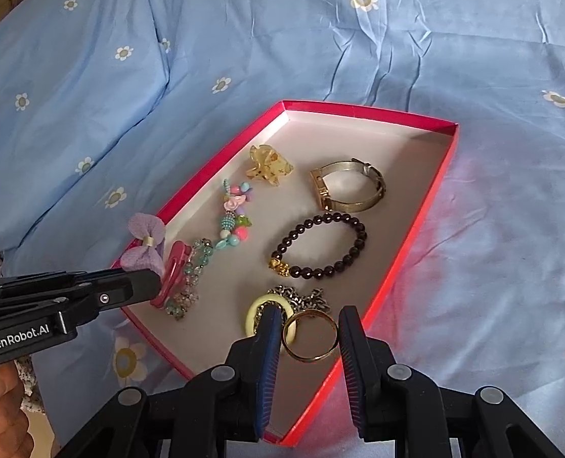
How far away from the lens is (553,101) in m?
0.241

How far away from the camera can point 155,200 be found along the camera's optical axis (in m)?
0.396

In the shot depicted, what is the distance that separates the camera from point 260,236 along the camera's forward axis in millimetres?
258

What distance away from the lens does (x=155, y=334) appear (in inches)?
8.75

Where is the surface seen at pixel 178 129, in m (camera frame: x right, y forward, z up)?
(-0.192, 0.526, 0.181)

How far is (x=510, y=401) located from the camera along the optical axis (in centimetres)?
5.6

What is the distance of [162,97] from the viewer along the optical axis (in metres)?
0.708

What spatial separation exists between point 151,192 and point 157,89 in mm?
436

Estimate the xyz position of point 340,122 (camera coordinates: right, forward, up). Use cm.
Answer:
(6.2, 32.6, 11.8)

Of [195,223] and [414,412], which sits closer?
[414,412]

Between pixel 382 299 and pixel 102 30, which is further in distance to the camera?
pixel 102 30

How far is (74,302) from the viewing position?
0.124 metres

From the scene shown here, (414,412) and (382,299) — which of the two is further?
(382,299)

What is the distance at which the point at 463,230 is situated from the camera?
198 mm

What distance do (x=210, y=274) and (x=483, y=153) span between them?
0.879 feet

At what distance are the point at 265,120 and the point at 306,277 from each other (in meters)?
0.213

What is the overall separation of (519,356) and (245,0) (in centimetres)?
68.7

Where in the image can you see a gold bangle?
[311, 334]
